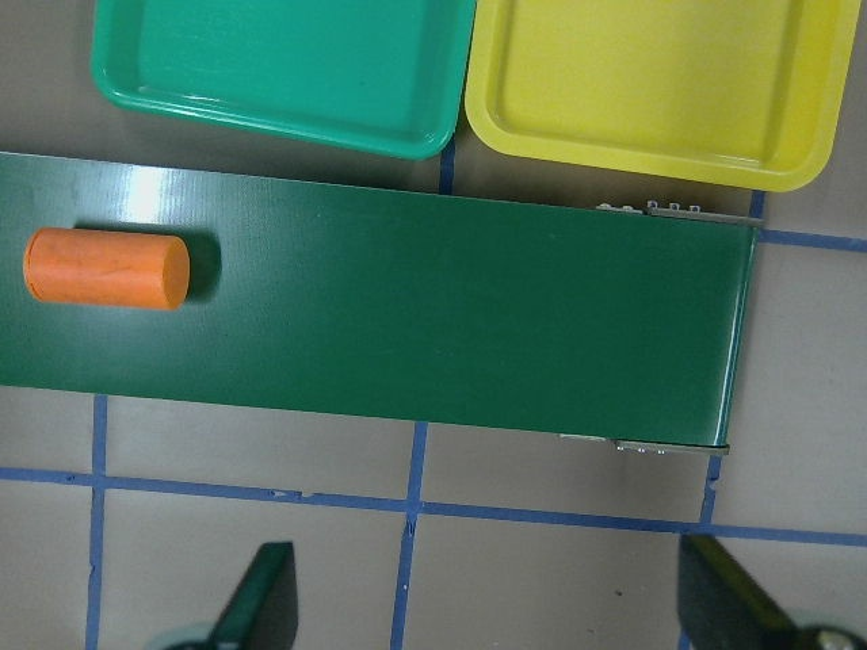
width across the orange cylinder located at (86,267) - 44mm
